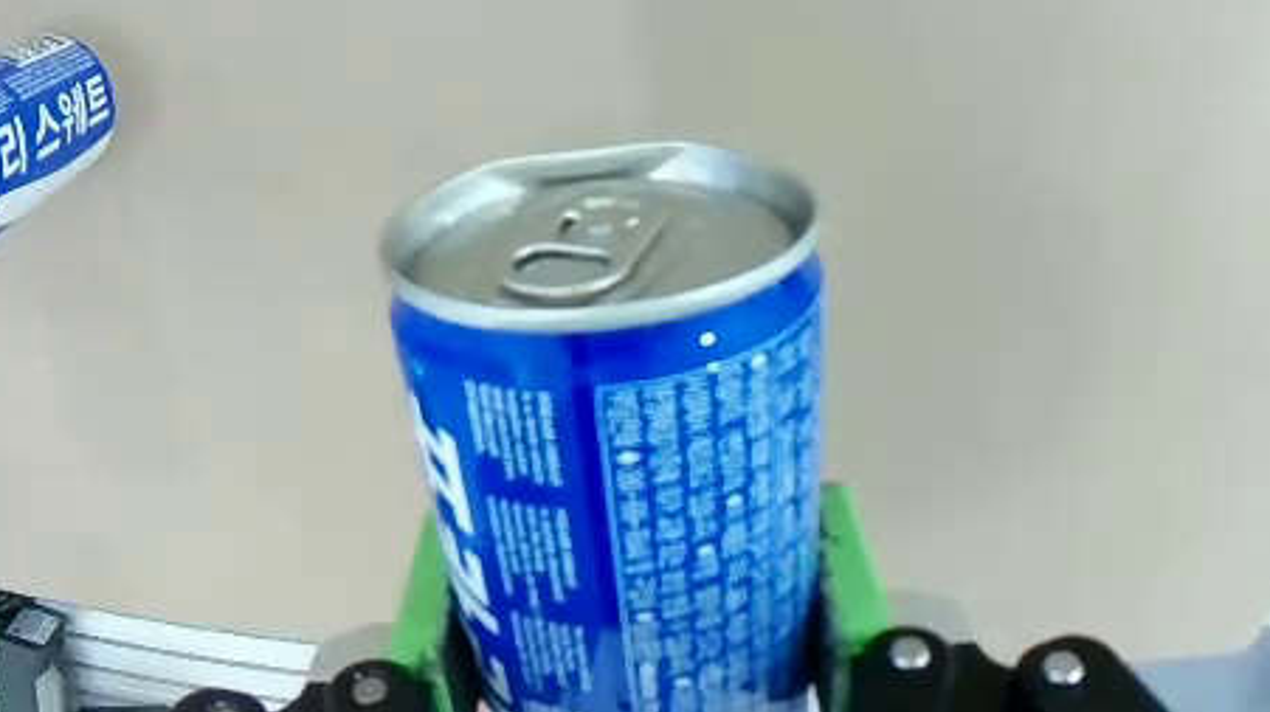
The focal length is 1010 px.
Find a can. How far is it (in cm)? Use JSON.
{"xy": [609, 310], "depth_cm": 10.7}
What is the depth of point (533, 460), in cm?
11.3
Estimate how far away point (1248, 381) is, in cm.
40.4
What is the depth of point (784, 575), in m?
0.129
